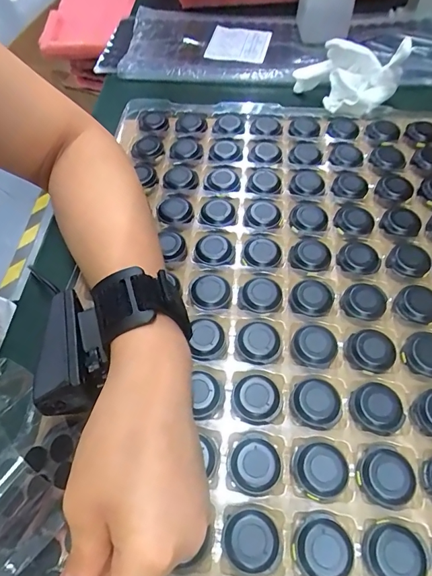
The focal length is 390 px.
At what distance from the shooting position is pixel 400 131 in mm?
371

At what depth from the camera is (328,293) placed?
283 millimetres

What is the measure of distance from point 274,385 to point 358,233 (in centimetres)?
14.2

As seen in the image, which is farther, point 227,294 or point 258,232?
point 258,232

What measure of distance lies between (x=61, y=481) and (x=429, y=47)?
21.72 inches

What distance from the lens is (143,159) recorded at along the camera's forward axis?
1.174 feet

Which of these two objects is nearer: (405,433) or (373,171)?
(405,433)

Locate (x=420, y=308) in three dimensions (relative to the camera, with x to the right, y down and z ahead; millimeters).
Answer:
(141, 14, 271)

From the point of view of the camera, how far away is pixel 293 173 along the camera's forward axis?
35.1 cm

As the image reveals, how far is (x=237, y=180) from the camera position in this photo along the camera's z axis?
344 millimetres

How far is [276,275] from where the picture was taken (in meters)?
0.291

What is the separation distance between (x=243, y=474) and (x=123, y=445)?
0.273ft

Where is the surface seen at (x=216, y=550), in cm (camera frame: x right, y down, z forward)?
(0.0, 13.5, 20.2)

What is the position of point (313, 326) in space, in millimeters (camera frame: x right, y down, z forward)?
(67, 26, 268)

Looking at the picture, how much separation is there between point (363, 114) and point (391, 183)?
10.1 cm

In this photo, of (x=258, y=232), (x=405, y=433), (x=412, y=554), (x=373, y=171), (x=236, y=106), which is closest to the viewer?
(x=412, y=554)

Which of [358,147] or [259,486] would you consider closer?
[259,486]

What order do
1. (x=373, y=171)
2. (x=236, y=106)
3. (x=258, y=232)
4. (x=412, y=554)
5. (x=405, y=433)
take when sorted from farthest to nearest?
(x=236, y=106) → (x=373, y=171) → (x=258, y=232) → (x=405, y=433) → (x=412, y=554)

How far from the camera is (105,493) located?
159mm

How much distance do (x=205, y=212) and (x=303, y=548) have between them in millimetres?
235

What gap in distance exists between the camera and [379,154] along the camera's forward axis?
357 mm

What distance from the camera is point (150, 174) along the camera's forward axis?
353mm

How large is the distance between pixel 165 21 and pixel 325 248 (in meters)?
0.400
